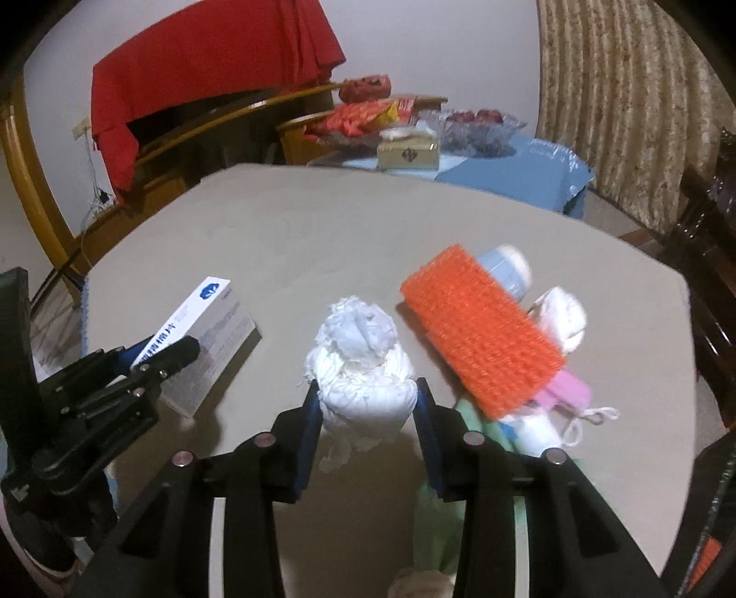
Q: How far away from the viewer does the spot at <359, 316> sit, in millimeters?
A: Around 106mm.
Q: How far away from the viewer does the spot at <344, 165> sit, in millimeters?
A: Around 565mm.
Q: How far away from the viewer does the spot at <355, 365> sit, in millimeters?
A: Around 109mm.
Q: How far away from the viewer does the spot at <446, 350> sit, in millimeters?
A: Around 190mm.
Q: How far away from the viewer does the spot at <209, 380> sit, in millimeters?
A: Around 194mm.
